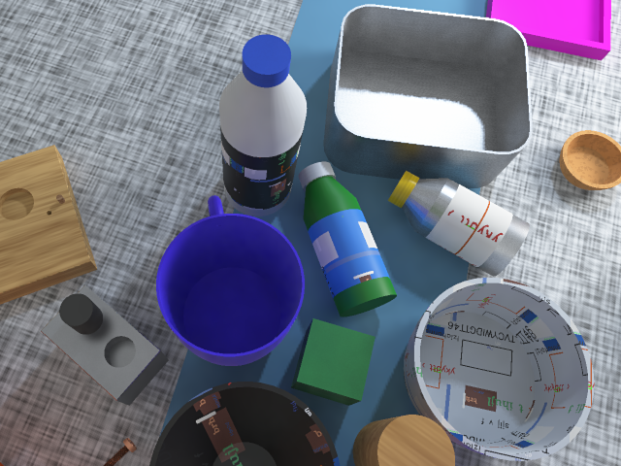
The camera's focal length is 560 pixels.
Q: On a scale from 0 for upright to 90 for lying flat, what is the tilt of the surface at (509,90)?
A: 0°.
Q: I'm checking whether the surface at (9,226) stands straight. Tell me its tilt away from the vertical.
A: 90°.
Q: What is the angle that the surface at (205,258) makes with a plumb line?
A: 7°.
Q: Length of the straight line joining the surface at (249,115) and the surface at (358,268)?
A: 15 cm.
